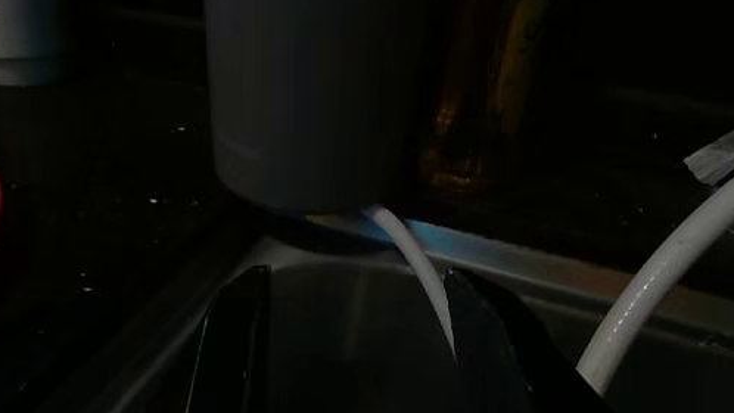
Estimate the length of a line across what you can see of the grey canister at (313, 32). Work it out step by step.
Physical size ≈ 11.4 cm
Edges: (205, 32), (426, 32)
Size in the image = 426 - 205 = 221 px
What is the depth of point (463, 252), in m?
0.335
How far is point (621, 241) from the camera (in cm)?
31.3
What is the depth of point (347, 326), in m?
0.343
